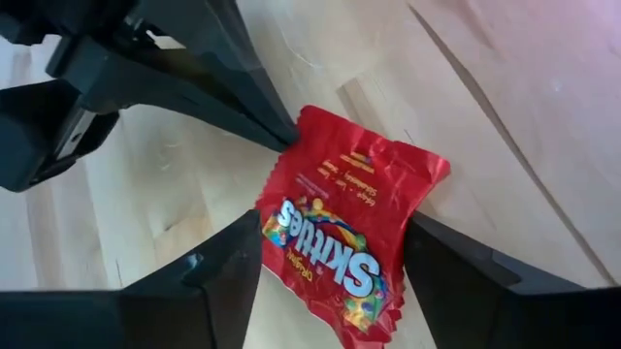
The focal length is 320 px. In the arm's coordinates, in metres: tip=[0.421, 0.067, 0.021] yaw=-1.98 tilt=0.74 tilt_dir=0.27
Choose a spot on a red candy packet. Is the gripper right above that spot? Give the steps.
Red candy packet: pixel (352, 179)
Going straight down, the gripper lands at: (345, 225)
Error right in the picture ≈ 0.001 m
Error up in the picture ≈ 0.017 m
Picture right, in the arm's axes = (cos(yaw), sin(yaw)) = (cos(-1.98), sin(-1.98)) = (-0.398, -0.917)
Picture up, in the arm's axes = (-sin(yaw), cos(yaw)) = (0.917, -0.398)
Move = error right × picture right + error up × picture up = 0.001 × (-0.398, -0.917) + 0.017 × (0.917, -0.398) = (0.015, -0.008) m
New position = tip + move = (0.421, 0.067) + (0.015, -0.008) = (0.436, 0.059) m
Distance to move = √(0.015² + (-0.008)²) = 0.017 m
Lined up (within 0.02 m)? 0.017 < 0.02, so yes
